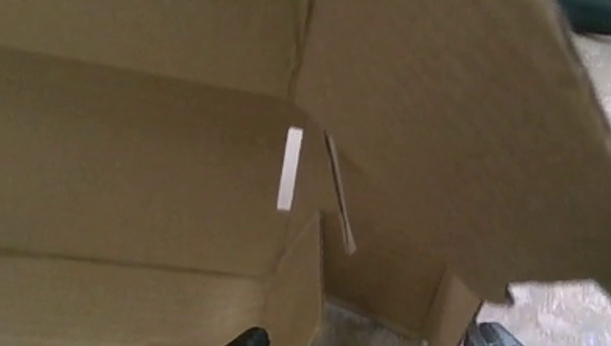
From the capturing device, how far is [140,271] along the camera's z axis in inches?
8.15

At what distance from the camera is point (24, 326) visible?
199 millimetres

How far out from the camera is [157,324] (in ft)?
0.662

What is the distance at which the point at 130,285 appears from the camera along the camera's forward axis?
0.206 m

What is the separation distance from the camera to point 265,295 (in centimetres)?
20.3

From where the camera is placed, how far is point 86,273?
0.678 ft

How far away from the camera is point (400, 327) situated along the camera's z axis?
214 mm

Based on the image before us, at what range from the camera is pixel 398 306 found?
210 mm

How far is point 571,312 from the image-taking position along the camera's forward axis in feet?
0.742

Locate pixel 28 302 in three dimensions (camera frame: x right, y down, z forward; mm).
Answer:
(-77, 37, 202)
